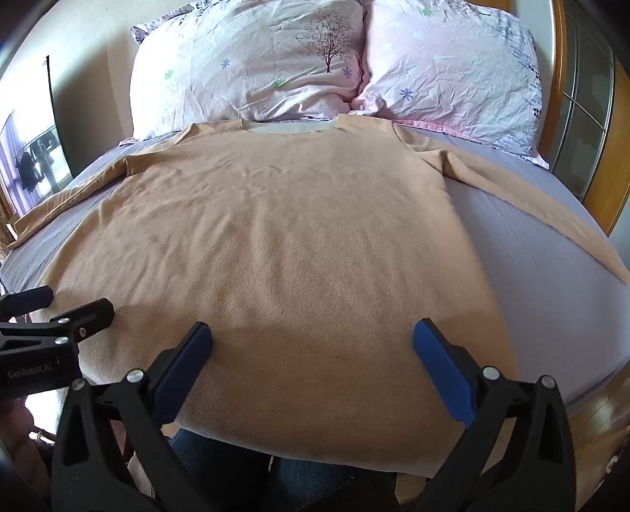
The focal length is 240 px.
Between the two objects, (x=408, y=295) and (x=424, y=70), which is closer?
(x=408, y=295)

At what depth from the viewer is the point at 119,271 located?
143 millimetres

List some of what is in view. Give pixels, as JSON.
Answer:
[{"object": "wooden headboard", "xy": [496, 4]}]

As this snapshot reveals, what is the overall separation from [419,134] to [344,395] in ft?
1.321

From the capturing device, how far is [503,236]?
0.178 m

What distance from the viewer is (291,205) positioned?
0.639 feet

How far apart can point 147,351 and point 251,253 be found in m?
0.091

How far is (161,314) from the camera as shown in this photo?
0.399ft

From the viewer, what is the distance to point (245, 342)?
0.114 m

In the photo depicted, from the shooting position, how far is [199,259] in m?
0.152

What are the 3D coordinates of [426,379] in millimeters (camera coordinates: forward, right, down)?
(97, 54, 59)

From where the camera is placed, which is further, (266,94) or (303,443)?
(266,94)

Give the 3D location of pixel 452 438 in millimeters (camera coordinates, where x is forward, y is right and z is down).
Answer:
(75, 64, 83)

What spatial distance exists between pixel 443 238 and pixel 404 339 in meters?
0.092

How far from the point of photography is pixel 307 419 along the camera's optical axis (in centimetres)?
8.8

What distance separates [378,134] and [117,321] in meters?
0.388

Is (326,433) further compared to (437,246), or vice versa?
(437,246)

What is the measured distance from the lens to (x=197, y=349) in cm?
9.2
